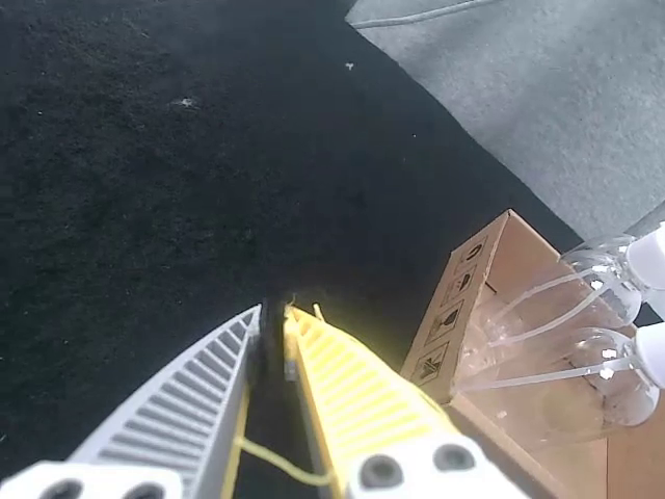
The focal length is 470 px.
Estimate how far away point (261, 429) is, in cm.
19.2
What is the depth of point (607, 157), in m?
0.44
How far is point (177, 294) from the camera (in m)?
0.20
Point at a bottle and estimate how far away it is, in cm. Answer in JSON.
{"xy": [592, 382], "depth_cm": 19.7}
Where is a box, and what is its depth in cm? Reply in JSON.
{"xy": [476, 264], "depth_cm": 27.1}
